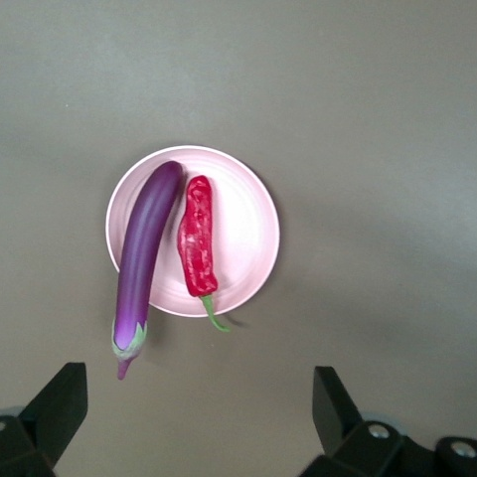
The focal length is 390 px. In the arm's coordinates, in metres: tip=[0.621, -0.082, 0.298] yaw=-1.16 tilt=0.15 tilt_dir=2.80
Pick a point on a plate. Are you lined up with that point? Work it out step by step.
Plate: pixel (247, 239)
Going straight down, the gripper lands at: (241, 246)
Error right in the picture: about 0.008 m
Error up in the picture: about 0.008 m
Picture right, in the arm's axes = (cos(yaw), sin(yaw)) = (cos(-1.16), sin(-1.16)) = (0.399, -0.917)
Picture up, in the arm's axes = (-sin(yaw), cos(yaw)) = (0.917, 0.399)
Move = error right * picture right + error up * picture up = 0.008 * (0.399, -0.917) + 0.008 * (0.917, 0.399) = (0.011, -0.004) m
Target = tip + move = (0.621, -0.082) + (0.011, -0.004) = (0.632, -0.086) m
Distance to move = sqrt(0.011^2 + (-0.004)^2) = 0.012 m
Lined up (within 0.02 m)? 0.012 < 0.02, so yes
